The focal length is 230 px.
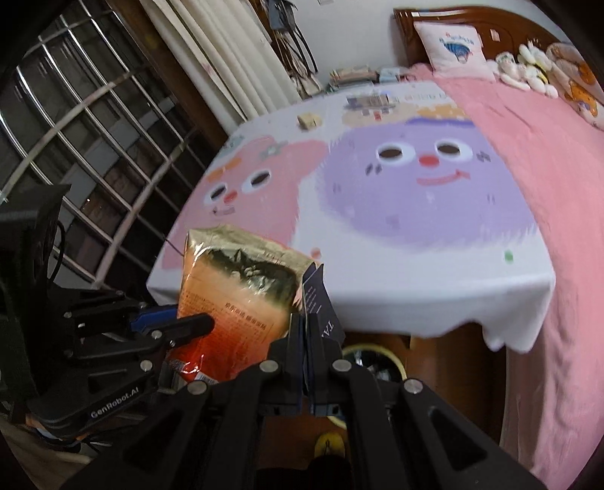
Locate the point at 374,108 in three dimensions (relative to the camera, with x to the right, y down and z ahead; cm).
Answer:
(16.6, -34.7, 43.1)

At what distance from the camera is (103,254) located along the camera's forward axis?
17.90 inches

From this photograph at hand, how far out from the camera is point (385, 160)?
1.048 ft

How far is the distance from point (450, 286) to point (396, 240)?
0.266ft

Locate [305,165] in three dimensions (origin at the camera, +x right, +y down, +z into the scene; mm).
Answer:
(6, -169, 390)

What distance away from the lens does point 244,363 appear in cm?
15.6

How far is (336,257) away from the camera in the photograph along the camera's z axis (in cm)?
26.5

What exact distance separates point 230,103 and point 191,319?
81.8cm

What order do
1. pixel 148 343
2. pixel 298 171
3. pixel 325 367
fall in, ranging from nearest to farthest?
1. pixel 325 367
2. pixel 148 343
3. pixel 298 171

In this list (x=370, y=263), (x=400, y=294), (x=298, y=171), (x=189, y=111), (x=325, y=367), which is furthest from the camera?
(x=189, y=111)

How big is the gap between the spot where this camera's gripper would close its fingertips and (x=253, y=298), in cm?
5.0

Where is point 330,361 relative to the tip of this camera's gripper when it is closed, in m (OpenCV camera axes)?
(0.010, 0.004, -0.045)

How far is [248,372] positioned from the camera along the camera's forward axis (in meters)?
0.077

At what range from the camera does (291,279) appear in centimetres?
16.7

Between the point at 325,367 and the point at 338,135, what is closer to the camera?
the point at 325,367

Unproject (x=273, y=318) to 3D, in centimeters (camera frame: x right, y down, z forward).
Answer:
(-2.1, 4.2, 16.1)

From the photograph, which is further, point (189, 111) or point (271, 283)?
point (189, 111)

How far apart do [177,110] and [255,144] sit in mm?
485

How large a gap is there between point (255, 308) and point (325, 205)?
20.2cm

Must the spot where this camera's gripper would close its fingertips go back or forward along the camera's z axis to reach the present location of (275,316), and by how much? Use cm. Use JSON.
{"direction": "forward", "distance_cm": 3.1}

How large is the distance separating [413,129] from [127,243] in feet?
2.475

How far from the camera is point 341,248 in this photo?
26.7 cm

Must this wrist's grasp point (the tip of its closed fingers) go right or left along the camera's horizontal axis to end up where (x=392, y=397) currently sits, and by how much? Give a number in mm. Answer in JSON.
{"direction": "right", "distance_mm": 30}

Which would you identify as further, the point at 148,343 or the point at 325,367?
the point at 148,343

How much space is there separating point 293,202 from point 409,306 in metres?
0.223

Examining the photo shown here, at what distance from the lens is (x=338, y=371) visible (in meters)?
0.076

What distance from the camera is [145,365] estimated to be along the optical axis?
9.2 cm
